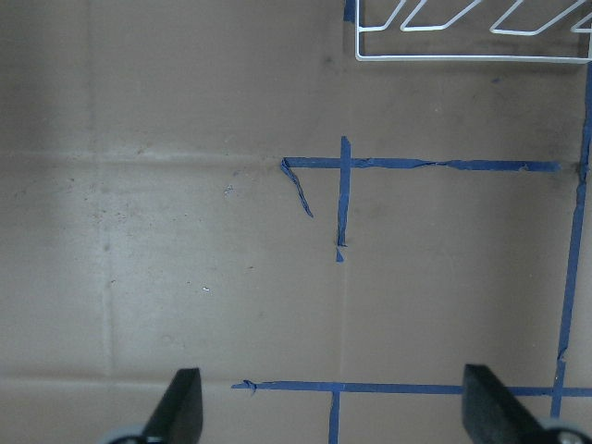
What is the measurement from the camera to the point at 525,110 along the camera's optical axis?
42.3 cm

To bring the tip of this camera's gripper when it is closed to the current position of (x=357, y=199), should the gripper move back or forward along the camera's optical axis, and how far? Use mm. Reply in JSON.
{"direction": "forward", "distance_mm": 278}

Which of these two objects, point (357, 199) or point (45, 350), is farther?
point (45, 350)

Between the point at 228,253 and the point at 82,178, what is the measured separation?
16.7cm

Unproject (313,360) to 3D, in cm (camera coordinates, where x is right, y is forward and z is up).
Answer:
(1.6, 46.3, -14.9)

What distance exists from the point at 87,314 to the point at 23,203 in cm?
13.2

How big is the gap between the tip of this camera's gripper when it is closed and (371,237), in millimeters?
293

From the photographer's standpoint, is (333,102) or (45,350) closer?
(333,102)

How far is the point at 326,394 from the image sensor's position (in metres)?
0.468

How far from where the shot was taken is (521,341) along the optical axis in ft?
1.498

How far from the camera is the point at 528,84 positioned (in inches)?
16.51

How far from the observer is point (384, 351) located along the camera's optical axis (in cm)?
46.0

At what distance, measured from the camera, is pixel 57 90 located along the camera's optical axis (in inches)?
16.82

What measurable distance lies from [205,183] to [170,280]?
11.0cm

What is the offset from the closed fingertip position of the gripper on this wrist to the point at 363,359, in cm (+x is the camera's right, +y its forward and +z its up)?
(5.9, 30.2, -9.0)

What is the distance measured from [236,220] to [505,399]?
349 millimetres

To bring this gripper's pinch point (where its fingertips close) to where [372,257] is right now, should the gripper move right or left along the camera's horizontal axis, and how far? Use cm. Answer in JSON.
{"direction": "right", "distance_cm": 6.5}

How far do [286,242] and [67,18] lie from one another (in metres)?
0.308

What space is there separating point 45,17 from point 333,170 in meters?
0.320

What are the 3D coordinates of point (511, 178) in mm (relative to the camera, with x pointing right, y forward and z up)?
(215, 433, 43)

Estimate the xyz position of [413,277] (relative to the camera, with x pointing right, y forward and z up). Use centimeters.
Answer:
(12.0, 44.9, -5.8)

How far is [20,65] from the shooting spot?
16.72 inches

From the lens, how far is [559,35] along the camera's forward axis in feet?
1.349

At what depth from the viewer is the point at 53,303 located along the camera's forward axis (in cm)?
45.9

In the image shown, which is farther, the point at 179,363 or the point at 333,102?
the point at 179,363
